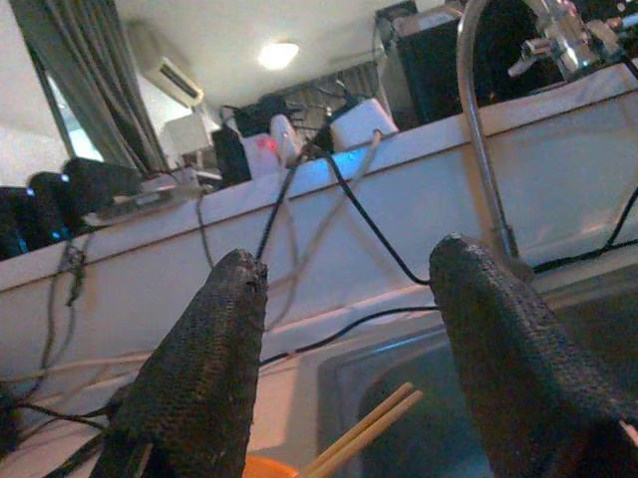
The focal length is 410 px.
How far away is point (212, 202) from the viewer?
0.509m

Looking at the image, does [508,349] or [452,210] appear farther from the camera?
[452,210]

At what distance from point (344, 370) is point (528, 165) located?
1.163 feet

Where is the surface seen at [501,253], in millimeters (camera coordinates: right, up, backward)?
(217, -15, -492)

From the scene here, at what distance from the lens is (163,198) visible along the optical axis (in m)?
0.472

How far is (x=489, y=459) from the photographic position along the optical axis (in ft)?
0.242

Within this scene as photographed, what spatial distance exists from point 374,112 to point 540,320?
44.6cm

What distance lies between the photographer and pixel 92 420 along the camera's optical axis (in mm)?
512

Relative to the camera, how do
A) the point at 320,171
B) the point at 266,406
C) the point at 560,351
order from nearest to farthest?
the point at 560,351
the point at 266,406
the point at 320,171

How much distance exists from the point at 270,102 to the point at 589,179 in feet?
1.449

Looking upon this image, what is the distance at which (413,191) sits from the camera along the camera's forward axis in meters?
0.519

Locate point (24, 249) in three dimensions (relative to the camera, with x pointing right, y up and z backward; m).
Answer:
(-0.438, -0.012, -0.583)

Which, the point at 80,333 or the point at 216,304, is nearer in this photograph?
the point at 216,304

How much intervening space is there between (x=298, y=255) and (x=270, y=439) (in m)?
0.229

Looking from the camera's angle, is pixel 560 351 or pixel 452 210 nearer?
pixel 560 351

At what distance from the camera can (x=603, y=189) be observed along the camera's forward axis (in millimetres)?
534

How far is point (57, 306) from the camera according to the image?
53.6 cm

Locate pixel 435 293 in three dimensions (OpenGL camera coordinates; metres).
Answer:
(0.028, -0.013, -0.104)

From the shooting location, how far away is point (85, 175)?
0.564 metres

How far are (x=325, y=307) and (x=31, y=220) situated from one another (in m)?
0.451

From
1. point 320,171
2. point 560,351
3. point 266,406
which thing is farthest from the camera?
point 320,171

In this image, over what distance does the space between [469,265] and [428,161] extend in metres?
0.454

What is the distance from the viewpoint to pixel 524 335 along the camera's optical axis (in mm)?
64
